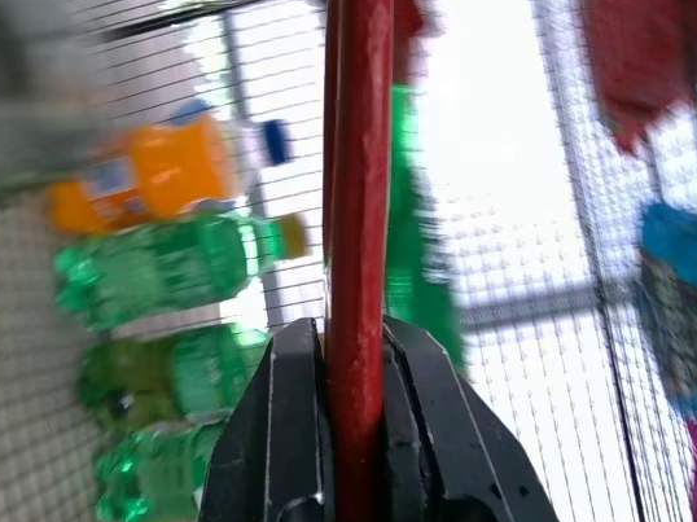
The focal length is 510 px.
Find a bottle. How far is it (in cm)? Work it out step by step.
Pixel: (192, 376)
Edges: (168, 336), (180, 417)
Size in pixels = sqrt((180 - 168)^2 + (417 - 336)^2) = 82 px
Actual size ≈ 5.4 cm
Distance from the camera = focal length * actual size / size in pixels = 510 * 5.4 / 82 = 33.6 cm
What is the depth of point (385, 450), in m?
0.06
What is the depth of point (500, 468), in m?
0.06
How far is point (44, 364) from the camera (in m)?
0.30
